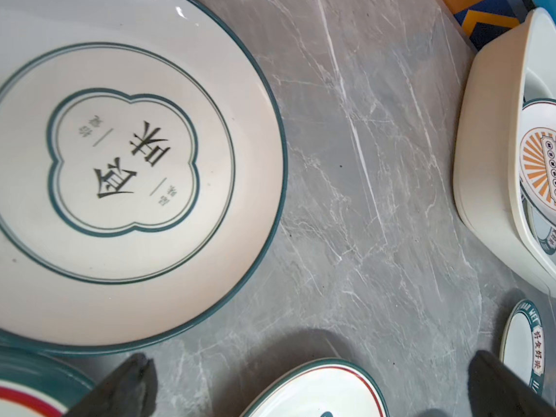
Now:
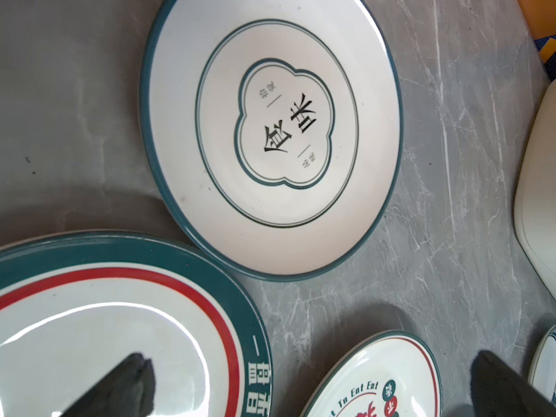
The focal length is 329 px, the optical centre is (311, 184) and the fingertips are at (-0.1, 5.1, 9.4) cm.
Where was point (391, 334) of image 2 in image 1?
[312, 366]
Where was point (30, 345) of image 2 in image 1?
out of view
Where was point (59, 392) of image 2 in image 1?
out of view
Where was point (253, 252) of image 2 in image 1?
[97, 322]
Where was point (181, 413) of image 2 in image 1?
out of view
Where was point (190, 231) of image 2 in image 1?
out of view
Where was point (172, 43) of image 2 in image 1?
out of view
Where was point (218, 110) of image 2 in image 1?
[17, 163]
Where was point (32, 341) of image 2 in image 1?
out of view
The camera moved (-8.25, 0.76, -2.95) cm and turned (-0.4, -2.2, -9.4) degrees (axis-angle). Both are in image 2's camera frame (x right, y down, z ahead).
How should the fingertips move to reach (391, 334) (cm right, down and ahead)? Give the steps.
In image 1: (312, 366)
Lens distortion: small
Without the rotation = (312, 366) rotated by (0.4, 2.2, 9.4) degrees = (295, 362)
Disparity in x = 295 − 391 = -96 px
Pixels from centre = 295 − 311 = -16 px
Depth = (focal length × move right − pixels from centre × move ahead) / disparity = (329 × (-8.25) − (-16) × (-2.95)) / (-96) = (-2714.25 − 47.2) / (-96) = -2761.45 / (-96) = 28.8 cm
Right of the camera ≈ 7.0 cm
Down from the camera ≈ 12.4 cm
Offset = (right, down, depth) − fingertips = (7.0, 12.4, 28.8) − (-0.1, 5.1, 9.4) = (7.1, 7.3, 19.4) cm
Would the fingertips close on that exact spot? no
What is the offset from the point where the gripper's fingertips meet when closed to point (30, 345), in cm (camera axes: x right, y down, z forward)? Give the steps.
In image 1: out of view, so can't triangulate
Estimated depth ≈ 14.8 cm
Right of the camera ≈ -12.7 cm
Down from the camera ≈ 6.8 cm
Offset = (right, down, depth) − fingertips = (-12.7, 6.8, 14.8) − (-0.1, 5.1, 9.4) = (-12.6, 1.7, 5.4) cm
Would the fingertips close on that exact spot? no
